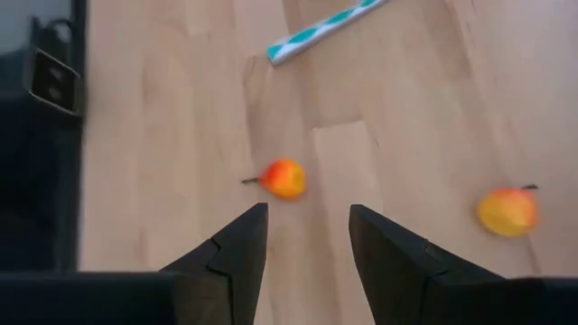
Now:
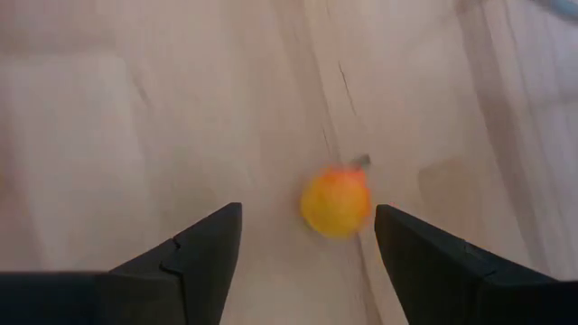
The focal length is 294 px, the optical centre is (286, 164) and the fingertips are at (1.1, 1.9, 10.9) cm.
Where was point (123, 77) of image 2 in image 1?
[366, 135]
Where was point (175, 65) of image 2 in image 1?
[394, 125]
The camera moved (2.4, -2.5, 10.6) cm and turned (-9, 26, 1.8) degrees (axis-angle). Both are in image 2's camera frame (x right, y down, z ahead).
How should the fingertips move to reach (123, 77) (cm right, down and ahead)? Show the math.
In image 1: (366, 135)
Lens distortion: small
With the camera's turn undone = (366, 135) rotated by (9, -26, -1.8) degrees = (228, 87)
Disparity in x = 228 - 123 = 105 px
Pixels from centre = 228 - 286 = -58 px
Depth = (focal length * move right - pixels from centre * move ahead) / disparity = (294 * 2.4 - (-58) * 10.6) / 105 = (705.6 - (-614.8)) / 105 = 1320.4 / 105 = 12.6 cm
Right of the camera = (x - centre x) * depth / focal length = (123 - 286) * 12.6 / 294 = -7.0 cm
Down from the camera = (y - centre y) * depth / focal length = (77 - 164) * 12.6 / 294 = -3.7 cm
From the fingertips = (right, down, depth) - fingertips = (-7.0, -3.7, 12.6) - (1.1, 1.9, 10.9) = (-8.1, -5.6, 1.7) cm
Between the fingers? no
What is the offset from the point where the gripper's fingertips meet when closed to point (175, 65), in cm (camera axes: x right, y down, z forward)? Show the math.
In image 1: (394, 125)
Lens distortion: small
With the camera's turn undone = (394, 125) rotated by (9, -26, -1.8) degrees = (255, 78)
Disparity in x = 255 - 175 = 80 px
Pixels from centre = 255 - 286 = -31 px
Depth = (focal length * move right - pixels from centre * move ahead) / disparity = (294 * 2.4 - (-31) * 10.6) / 80 = (705.6 - (-328.6)) / 80 = 1034.2 / 80 = 12.9 cm
Right of the camera = (x - centre x) * depth / focal length = (175 - 286) * 12.9 / 294 = -4.9 cm
Down from the camera = (y - centre y) * depth / focal length = (65 - 164) * 12.9 / 294 = -4.3 cm
From the fingertips = (right, down, depth) - fingertips = (-4.9, -4.3, 12.9) - (1.1, 1.9, 10.9) = (-6.0, -6.2, 2.0) cm
Between the fingers? no
